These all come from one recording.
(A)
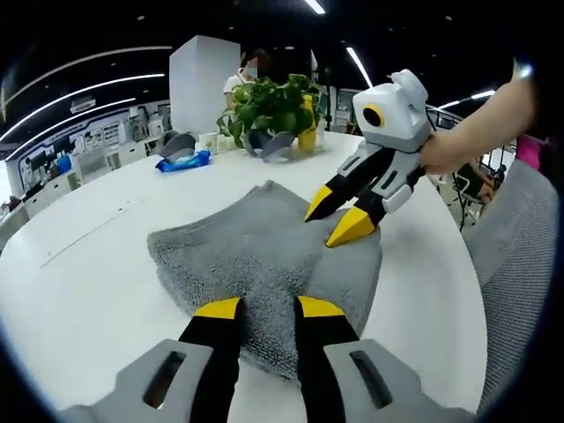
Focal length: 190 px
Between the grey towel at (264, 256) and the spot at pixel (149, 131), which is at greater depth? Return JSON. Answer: {"result": "spot at pixel (149, 131)"}
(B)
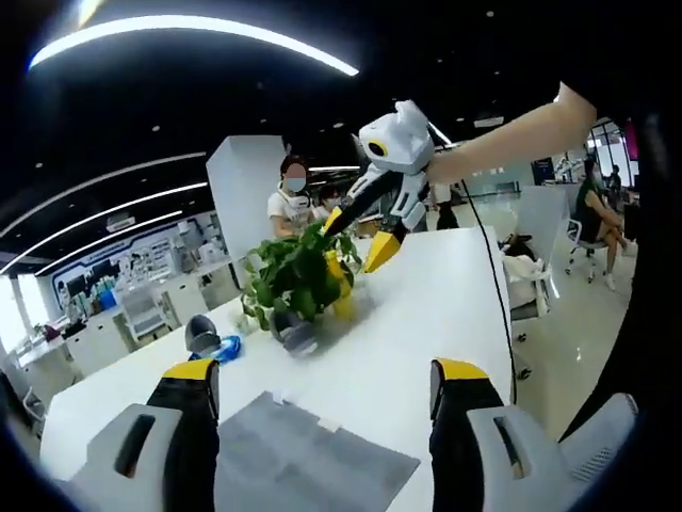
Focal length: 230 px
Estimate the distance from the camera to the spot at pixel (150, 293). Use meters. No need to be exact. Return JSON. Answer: {"result_m": 1.92}
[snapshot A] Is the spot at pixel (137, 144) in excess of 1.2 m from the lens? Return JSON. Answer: {"result": true}
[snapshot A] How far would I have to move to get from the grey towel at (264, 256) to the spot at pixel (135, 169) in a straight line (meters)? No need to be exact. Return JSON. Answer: {"result_m": 0.72}
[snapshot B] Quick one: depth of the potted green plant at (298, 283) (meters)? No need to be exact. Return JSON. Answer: {"result_m": 0.57}
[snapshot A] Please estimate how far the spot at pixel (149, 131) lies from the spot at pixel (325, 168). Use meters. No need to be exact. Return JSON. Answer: {"result_m": 3.50}
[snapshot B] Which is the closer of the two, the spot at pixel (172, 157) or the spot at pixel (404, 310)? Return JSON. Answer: {"result": "spot at pixel (404, 310)"}
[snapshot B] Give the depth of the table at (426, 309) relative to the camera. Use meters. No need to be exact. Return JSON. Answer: {"result_m": 0.57}
